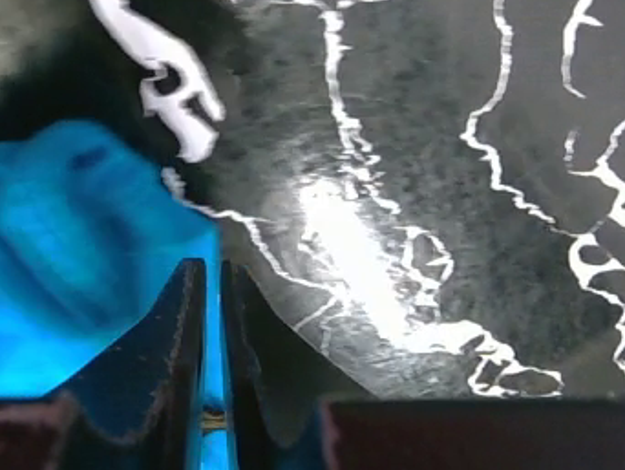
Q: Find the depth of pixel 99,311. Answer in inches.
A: 5.9
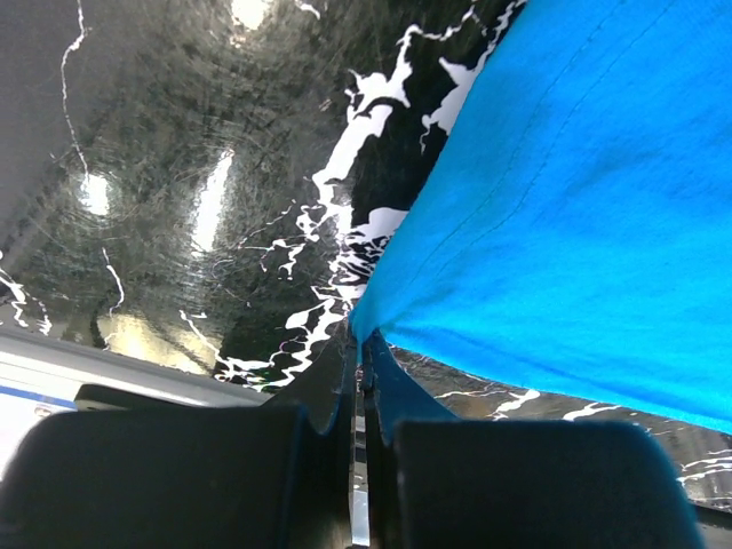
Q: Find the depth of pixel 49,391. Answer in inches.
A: 10.3
